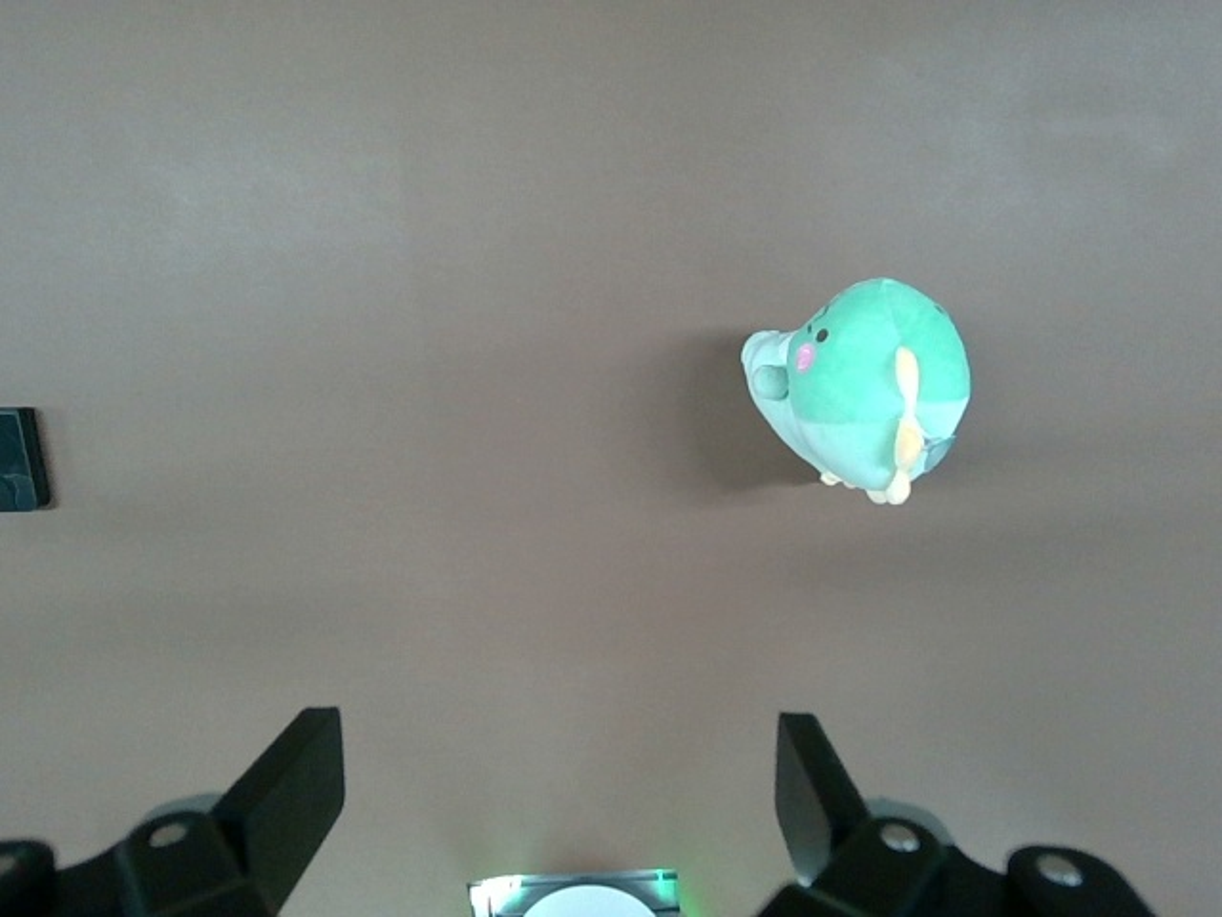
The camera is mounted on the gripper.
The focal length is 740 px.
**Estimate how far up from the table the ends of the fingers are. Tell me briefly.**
The tips are 43.9 cm up.

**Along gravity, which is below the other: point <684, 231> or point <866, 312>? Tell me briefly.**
It's point <684, 231>.

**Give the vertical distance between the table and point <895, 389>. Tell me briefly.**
Its height is 18.2 cm.

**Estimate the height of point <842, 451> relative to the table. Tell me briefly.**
It's 16.0 cm up.

